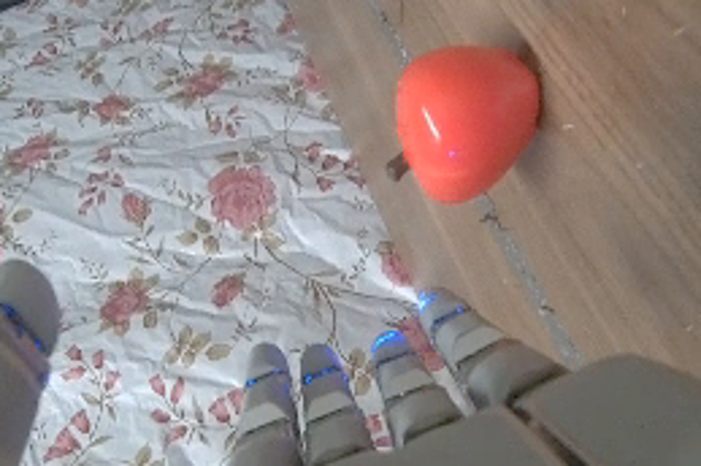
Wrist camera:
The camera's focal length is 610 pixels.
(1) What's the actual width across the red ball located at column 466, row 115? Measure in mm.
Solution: 58 millimeters.
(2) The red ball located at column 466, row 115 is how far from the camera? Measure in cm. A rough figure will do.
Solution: 24 centimeters.
